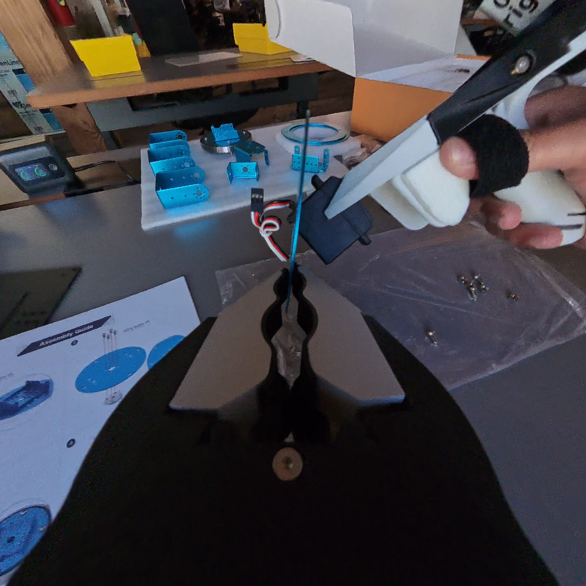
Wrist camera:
Input: From the camera, how far is the servo at x=330, y=231?
Output: 0.153 meters
Input: Estimate how far the servo at x=330, y=231 lies from the grey table at x=111, y=247 in the physical scene.
Output: 0.280 meters
Input: Depth comparison between the grey table at x=111, y=247 and the surface at x=406, y=90: which is farther?
Output: the surface at x=406, y=90
Input: how far the surface at x=458, y=105 from the surface at x=59, y=433
Output: 0.300 meters
Input: Order the surface at x=59, y=433 and the surface at x=237, y=322 by distance to the camera: which is closest?
Output: the surface at x=237, y=322
Input: I'd like the distance from the camera to the surface at x=59, y=159.
Output: 0.381 meters
Input: Next, the distance between the surface at x=59, y=159 and the surface at x=406, y=90.
Output: 0.554 meters
